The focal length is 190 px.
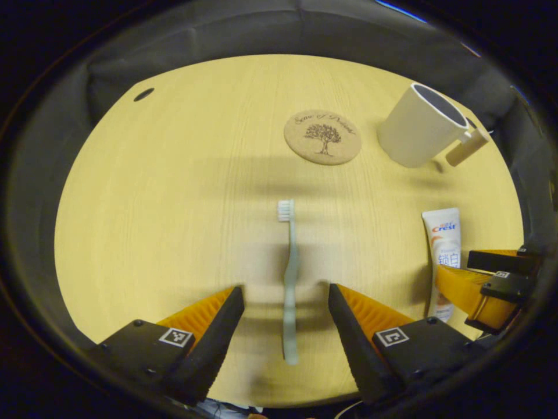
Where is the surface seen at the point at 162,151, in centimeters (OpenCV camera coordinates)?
(-14.0, -8.0, 18.1)

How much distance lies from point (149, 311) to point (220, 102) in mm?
298

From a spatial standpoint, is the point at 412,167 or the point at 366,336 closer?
the point at 366,336

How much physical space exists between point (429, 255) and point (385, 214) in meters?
0.082

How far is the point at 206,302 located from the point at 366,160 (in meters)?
0.212

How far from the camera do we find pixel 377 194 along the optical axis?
0.556ft

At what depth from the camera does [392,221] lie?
16.2 centimetres

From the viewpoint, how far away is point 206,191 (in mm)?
167

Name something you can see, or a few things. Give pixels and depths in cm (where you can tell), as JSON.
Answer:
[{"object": "pale green toothbrush", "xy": [291, 279]}, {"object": "desktop", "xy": [158, 203], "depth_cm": 16.2}]

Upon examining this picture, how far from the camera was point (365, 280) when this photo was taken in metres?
0.145

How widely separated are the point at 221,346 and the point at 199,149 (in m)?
0.200

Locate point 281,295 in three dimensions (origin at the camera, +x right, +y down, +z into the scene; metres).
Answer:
(0.002, 0.084, 0.144)

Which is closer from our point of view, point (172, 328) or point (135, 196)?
point (172, 328)

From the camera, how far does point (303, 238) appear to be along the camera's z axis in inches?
6.17

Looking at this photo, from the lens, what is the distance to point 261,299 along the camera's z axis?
0.143m

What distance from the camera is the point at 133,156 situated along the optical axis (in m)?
0.180

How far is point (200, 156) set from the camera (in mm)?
177
